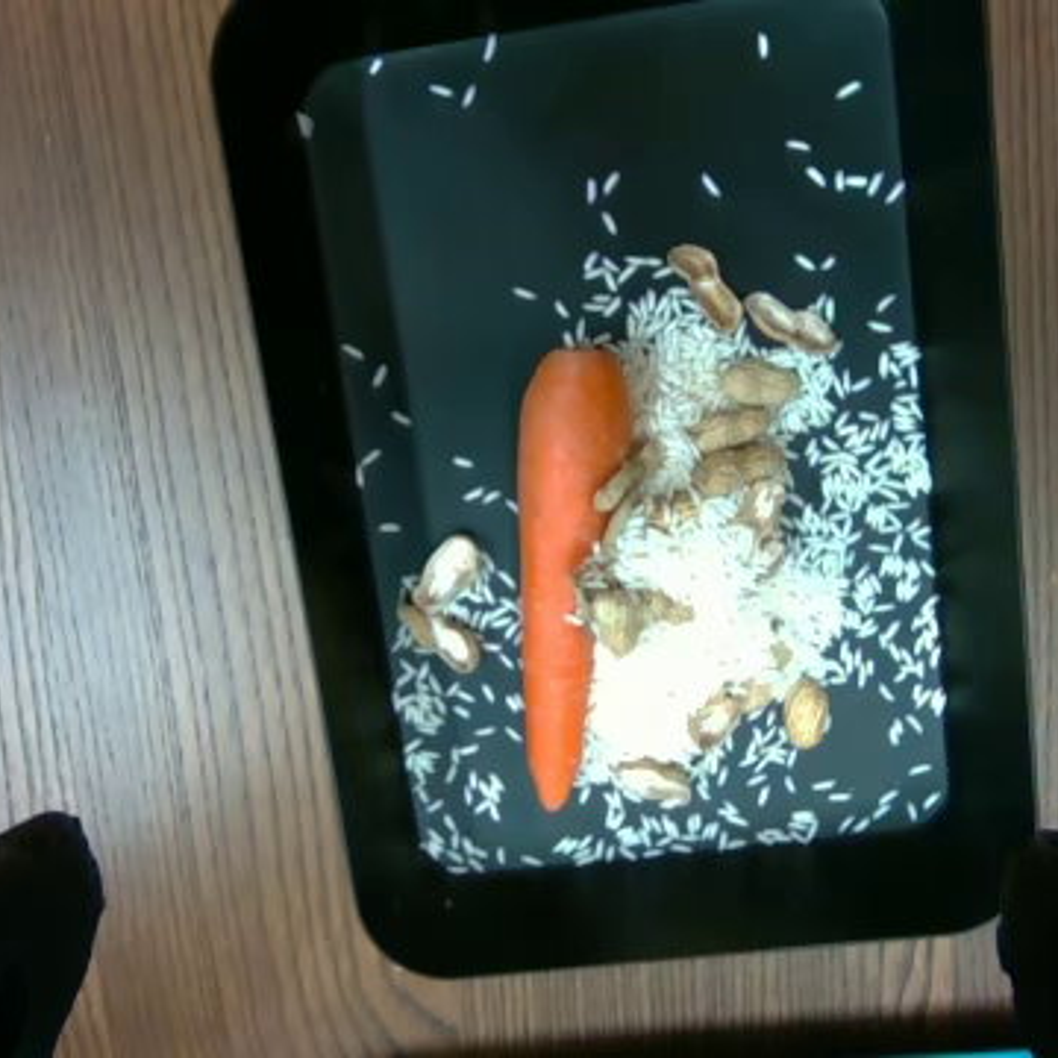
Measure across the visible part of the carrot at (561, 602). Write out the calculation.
Actual size ≈ 13.5 cm
Opposite edges: (544, 806), (582, 352)
Size in the image = √((582 - 544)² + (806 - 352)²) = 456 px
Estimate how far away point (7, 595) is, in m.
0.301
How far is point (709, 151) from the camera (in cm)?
26.7
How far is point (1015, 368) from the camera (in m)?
0.274
